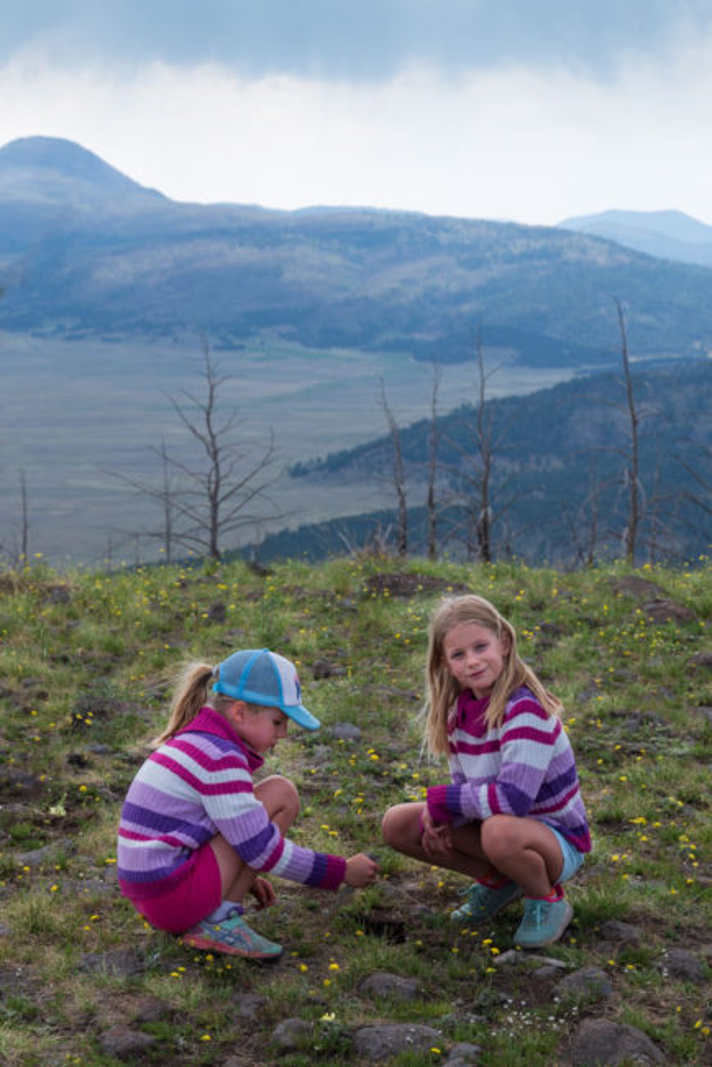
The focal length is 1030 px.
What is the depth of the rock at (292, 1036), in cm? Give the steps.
Opposite edges: (272, 1035), (311, 1035)
Actual span: about 12.6 cm
Span in pixels = 311 - 272 = 39 px
Depth = focal length * actual span / span in pixels = 1030 * 12.6 / 39 = 332.8 cm
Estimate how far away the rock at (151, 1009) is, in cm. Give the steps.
Opposite edges: (135, 1011), (173, 1011)
Actual span: about 12.5 cm
Span in pixels = 173 - 135 = 38 px
Depth = focal length * actual span / span in pixels = 1030 * 12.5 / 38 = 338.8 cm
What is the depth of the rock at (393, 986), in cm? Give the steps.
Opposite edges: (361, 983), (419, 989)
Actual span: about 20.3 cm
Span in pixels = sqrt((419 - 361)^2 + (989 - 983)^2) = 58 px
Depth = focal length * actual span / span in pixels = 1030 * 20.3 / 58 = 360.5 cm
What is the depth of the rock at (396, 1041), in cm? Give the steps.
Opposite edges: (354, 1047), (439, 1032)
Actual span: about 27.3 cm
Span in pixels = sqrt((439 - 354)^2 + (1047 - 1032)^2) = 86 px
Depth = focal length * actual span / span in pixels = 1030 * 27.3 / 86 = 327.0 cm
